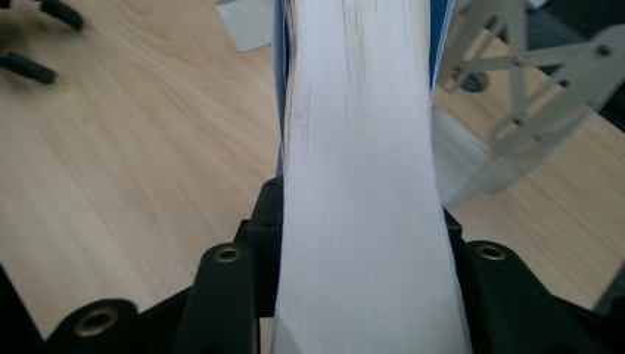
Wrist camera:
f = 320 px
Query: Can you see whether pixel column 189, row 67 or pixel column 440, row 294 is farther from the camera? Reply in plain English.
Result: My answer is pixel column 189, row 67.
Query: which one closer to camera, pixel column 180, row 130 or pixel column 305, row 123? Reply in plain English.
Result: Pixel column 305, row 123.
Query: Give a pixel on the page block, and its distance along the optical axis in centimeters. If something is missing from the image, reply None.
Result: column 361, row 183, 7.4 cm
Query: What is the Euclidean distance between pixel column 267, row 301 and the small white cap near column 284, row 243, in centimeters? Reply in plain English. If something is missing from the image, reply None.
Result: None
